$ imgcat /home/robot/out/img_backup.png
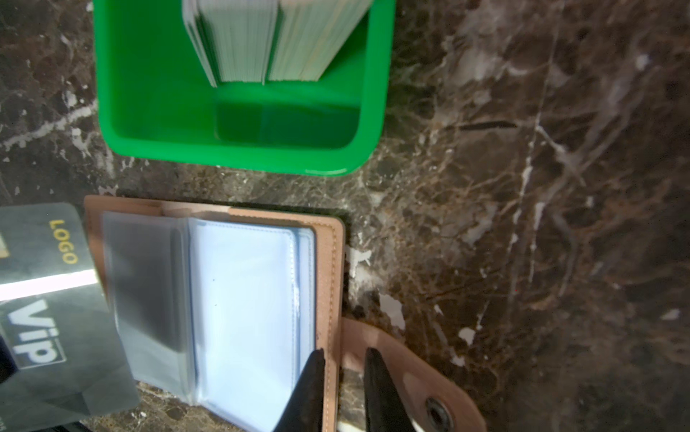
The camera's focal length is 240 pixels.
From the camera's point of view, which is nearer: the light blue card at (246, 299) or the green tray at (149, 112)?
The green tray
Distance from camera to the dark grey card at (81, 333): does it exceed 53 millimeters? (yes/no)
Yes
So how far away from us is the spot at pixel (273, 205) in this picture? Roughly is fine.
111 millimeters
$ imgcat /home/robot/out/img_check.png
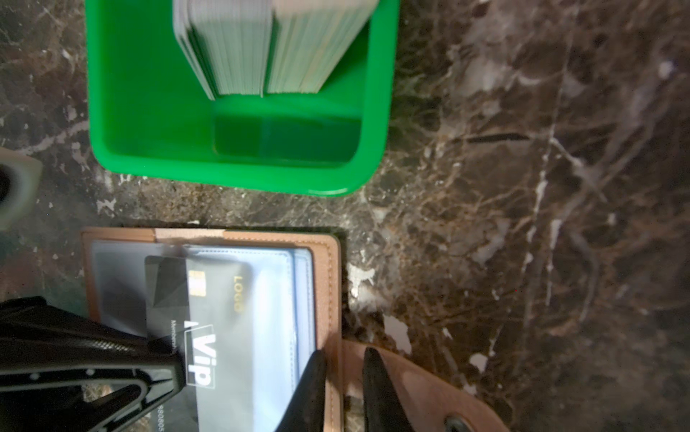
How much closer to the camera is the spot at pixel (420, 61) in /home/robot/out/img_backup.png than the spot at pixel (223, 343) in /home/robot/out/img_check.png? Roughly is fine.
23 millimeters
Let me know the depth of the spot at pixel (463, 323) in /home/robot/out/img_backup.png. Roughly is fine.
91 millimeters
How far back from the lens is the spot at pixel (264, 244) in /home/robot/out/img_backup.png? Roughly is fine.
104 millimeters
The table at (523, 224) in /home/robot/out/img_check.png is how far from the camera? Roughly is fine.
76 millimeters
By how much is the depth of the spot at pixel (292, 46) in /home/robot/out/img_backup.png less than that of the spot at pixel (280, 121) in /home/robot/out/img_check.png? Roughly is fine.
27 millimeters
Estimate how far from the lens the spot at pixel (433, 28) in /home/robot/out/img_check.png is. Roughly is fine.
79 millimeters
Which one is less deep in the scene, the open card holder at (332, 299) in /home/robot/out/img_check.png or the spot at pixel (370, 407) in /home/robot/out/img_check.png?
The spot at pixel (370, 407) in /home/robot/out/img_check.png
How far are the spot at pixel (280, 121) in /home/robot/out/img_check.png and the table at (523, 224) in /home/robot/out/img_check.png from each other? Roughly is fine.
94 millimeters
